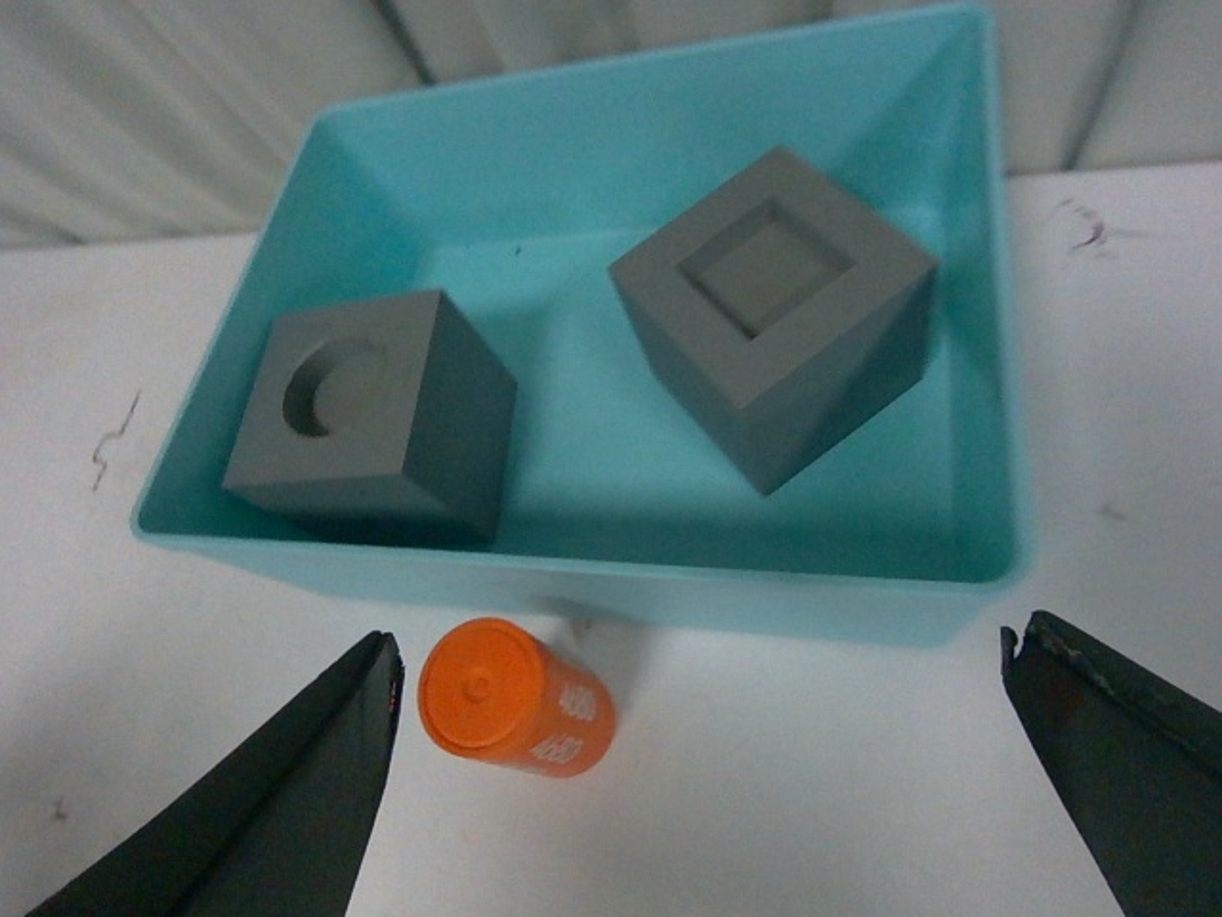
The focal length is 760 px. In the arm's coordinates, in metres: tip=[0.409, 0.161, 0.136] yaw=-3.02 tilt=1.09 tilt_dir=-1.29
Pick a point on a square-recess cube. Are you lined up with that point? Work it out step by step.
Square-recess cube: at (778, 300)
Spot straight below the gripper: (804, 821)
Offset right in the picture ≈ 0.017 m, after correcting for the viewing angle (in raw pixels, the point is left of the landing spot)
Offset up in the picture ≈ 0.173 m
Picture right, in the arm's axes = (cos(yaw), sin(yaw)) = (cos(-3.02), sin(-3.02)) = (-0.993, -0.121)
Picture up, in the arm's axes = (-sin(yaw), cos(yaw)) = (0.121, -0.993)
Move = offset right × picture right + offset up × picture up = 0.017 × (-0.993, -0.121) + 0.173 × (0.121, -0.993) = (0.004, -0.174) m
New position = tip + move = (0.409, 0.161) + (0.004, -0.174) = (0.413, -0.013) m
Length of the move = √(0.004² + (-0.174)²) = 0.174 m
Lined up (within 0.02 m)? 0.174 ≥ 0.02, so no
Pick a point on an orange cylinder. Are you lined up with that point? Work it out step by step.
Orange cylinder: at (499, 698)
Spot straight below the gripper: (804, 821)
Offset right in the picture ≈ -0.087 m
Offset up in the picture ≈ 0.030 m
Picture right, in the arm's axes = (cos(yaw), sin(yaw)) = (cos(-3.02), sin(-3.02)) = (-0.993, -0.121)
Picture up, in the arm's axes = (-sin(yaw), cos(yaw)) = (0.121, -0.993)
Move = offset right × picture right + offset up × picture up = -0.087 × (-0.993, -0.121) + 0.030 × (0.121, -0.993) = (0.090, -0.019) m
New position = tip + move = (0.409, 0.161) + (0.090, -0.019) = (0.499, 0.142) m
Length of the move = √(0.090² + (-0.019)²) = 0.092 m
Lined up (within 0.02 m)? 0.092 ≥ 0.02, so no
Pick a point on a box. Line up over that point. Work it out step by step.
Box: at (499, 191)
Spot straight below the gripper: (804, 821)
Offset right in the picture ≈ -0.124 m
Offset up in the picture ≈ 0.313 m
Picture right, in the arm's axes = (cos(yaw), sin(yaw)) = (cos(-3.02), sin(-3.02)) = (-0.993, -0.121)
Picture up, in the arm's axes = (-sin(yaw), cos(yaw)) = (0.121, -0.993)
Move = offset right × picture right + offset up × picture up = -0.124 × (-0.993, -0.121) + 0.313 × (0.121, -0.993) = (0.161, -0.296) m
New position = tip + move = (0.409, 0.161) + (0.161, -0.296) = (0.570, -0.135) m
Length of the move = √(0.161² + (-0.296)²) = 0.337 m
Lined up before moving (within 0.02 m)? 0.337 ≥ 0.02, so no
